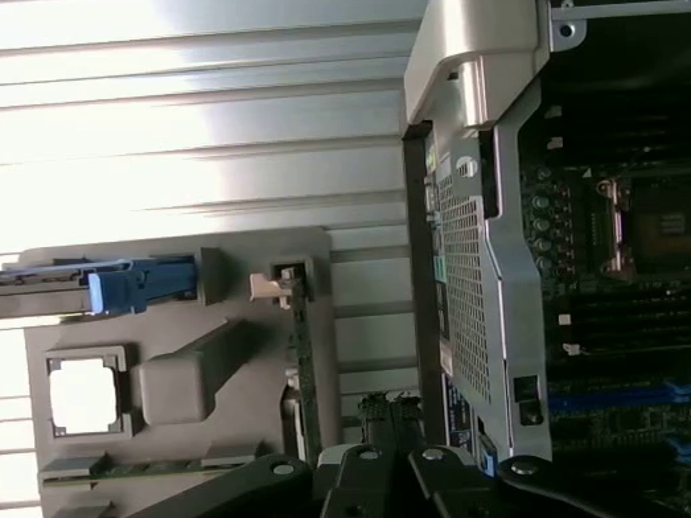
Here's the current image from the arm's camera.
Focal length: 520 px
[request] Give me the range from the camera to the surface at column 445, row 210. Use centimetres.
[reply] Estimated at 30.1 centimetres.
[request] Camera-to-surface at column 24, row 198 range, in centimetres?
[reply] Approximately 37.7 centimetres.
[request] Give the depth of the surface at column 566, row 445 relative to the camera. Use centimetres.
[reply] Its depth is about 35.3 centimetres.
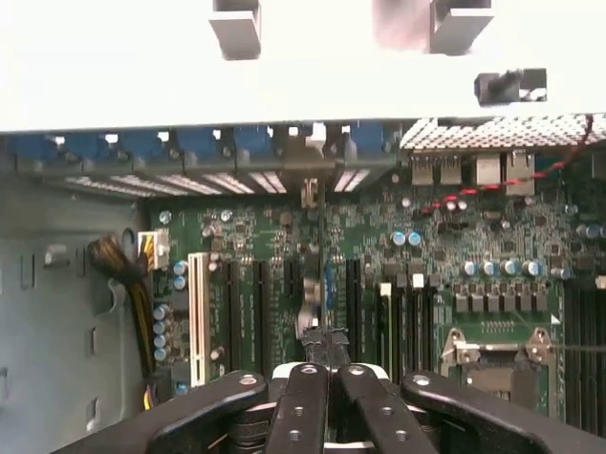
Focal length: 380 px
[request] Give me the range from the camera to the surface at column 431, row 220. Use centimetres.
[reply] Estimated at 25.0 centimetres.
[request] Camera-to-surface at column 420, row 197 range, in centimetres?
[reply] Approximately 24.8 centimetres.
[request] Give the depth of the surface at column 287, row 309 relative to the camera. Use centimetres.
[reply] Its depth is about 25.2 centimetres.
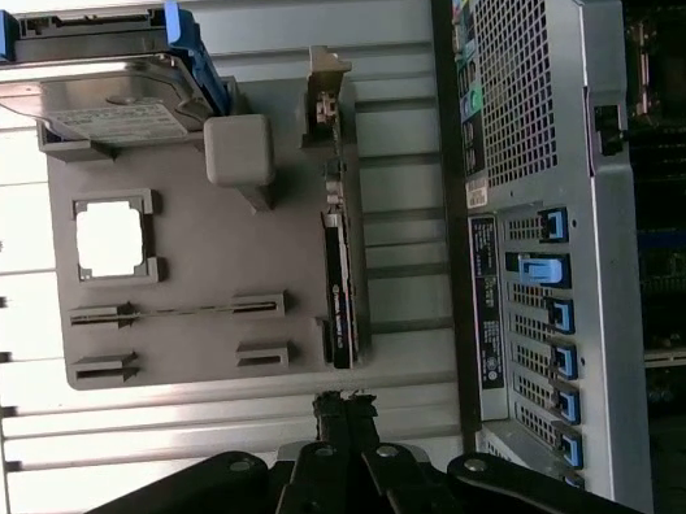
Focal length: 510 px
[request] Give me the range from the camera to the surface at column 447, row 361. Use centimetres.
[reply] Estimated at 37.5 centimetres.
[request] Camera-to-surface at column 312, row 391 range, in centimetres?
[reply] Approximately 36.9 centimetres.
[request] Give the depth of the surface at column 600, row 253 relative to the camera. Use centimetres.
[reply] Its depth is about 20.7 centimetres.
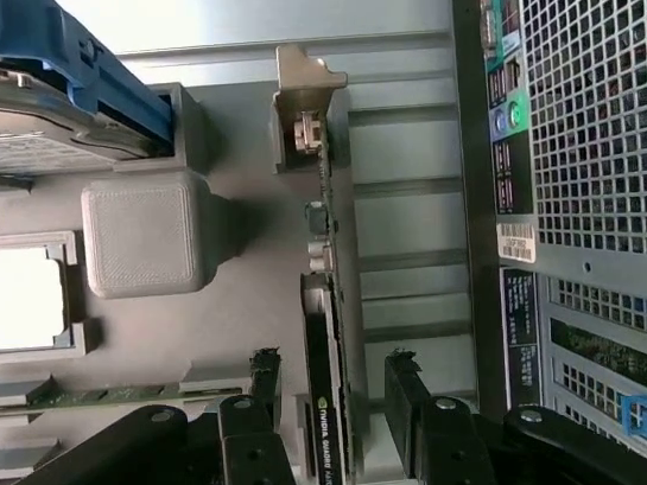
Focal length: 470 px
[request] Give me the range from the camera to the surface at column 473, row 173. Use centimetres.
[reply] Estimated at 24.1 centimetres.
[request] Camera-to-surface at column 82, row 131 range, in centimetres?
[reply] Approximately 14.3 centimetres.
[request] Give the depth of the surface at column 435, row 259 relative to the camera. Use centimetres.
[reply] Its depth is about 25.9 centimetres.
